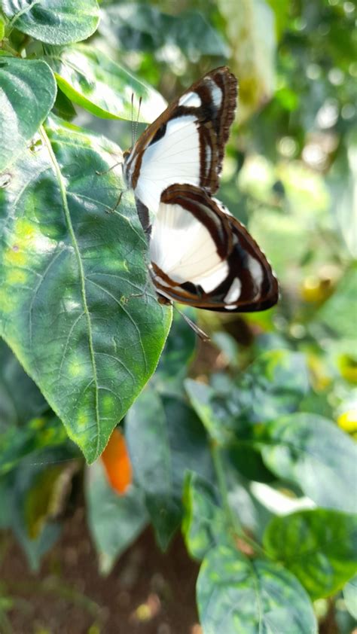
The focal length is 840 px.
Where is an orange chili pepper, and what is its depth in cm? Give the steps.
Location: (117, 463)
Edge pixels: (114, 429), (121, 495)
Apparent span = √((121 - 114)² + (495 - 429)²) = 66 px
Actual span ≈ 2.7 cm
Distance from the camera = focal length · actual span / apparent span = 840 · 2.7 / 66 = 34.4 cm
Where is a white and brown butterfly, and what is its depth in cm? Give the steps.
Location: (190, 209)
Edge pixels: (177, 101), (215, 309)
Apparent span = √((215 - 177)² + (309 - 101)²) = 211 px
Actual span ≈ 6.1 cm
Distance from the camera = focal length · actual span / apparent span = 840 · 6.1 / 211 = 24.3 cm
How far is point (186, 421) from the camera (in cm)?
34.1
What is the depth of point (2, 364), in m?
0.322
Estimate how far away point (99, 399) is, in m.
0.203
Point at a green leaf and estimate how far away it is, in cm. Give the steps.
Location: (164, 455)
Edge pixels: (161, 397), (166, 547)
Apparent span = √((166 - 161)² + (547 - 397)²) = 150 px
Actual span ≈ 5.9 cm
Distance from the camera = focal length · actual span / apparent span = 840 · 5.9 / 150 = 33.0 cm
